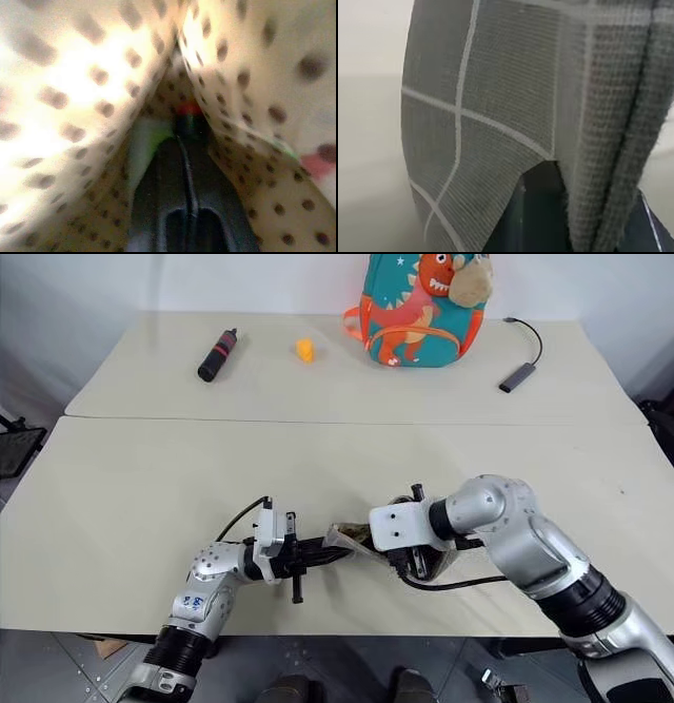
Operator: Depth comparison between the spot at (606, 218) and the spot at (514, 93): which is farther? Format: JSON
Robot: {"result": "spot at (514, 93)"}
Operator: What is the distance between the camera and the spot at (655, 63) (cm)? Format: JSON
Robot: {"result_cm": 6.0}
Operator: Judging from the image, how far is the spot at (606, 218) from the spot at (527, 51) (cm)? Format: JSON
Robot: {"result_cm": 6.6}
